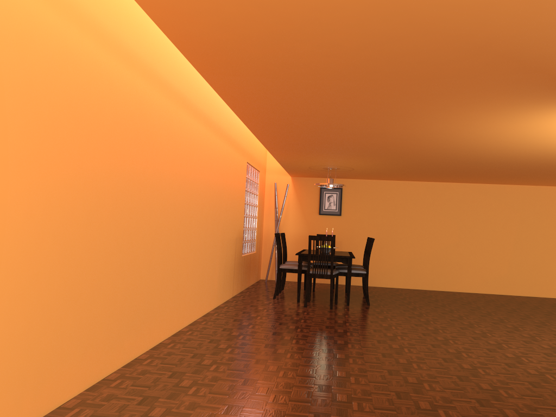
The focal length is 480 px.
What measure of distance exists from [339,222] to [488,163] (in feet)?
9.29

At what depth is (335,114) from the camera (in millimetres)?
3524

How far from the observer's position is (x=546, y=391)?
278 centimetres

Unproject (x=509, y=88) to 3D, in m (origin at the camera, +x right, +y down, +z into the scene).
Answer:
(1.30, -0.67, 2.71)

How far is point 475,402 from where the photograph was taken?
2.55m

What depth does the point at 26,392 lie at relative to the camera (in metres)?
1.97

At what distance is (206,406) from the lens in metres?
2.30

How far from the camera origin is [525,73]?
245cm

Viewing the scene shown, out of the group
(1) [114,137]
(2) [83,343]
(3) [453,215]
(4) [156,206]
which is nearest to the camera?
(2) [83,343]

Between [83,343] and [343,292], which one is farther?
[343,292]

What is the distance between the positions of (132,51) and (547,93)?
2.41 meters

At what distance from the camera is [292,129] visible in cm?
412

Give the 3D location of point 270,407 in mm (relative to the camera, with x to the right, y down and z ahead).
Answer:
(-35, 962, 2329)

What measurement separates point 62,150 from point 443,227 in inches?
258

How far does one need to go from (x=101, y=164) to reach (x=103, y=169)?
0.03m

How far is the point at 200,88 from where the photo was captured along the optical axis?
4149mm

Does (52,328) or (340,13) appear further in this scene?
(52,328)

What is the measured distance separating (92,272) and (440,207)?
6.27 metres

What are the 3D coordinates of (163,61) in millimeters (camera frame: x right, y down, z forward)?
(-783, -1002, 3283)

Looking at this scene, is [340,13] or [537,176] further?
[537,176]

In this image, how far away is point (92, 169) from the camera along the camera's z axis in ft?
7.93

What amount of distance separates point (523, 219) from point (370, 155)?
3.60m

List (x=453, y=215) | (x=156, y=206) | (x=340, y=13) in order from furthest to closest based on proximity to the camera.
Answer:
(x=453, y=215) → (x=156, y=206) → (x=340, y=13)
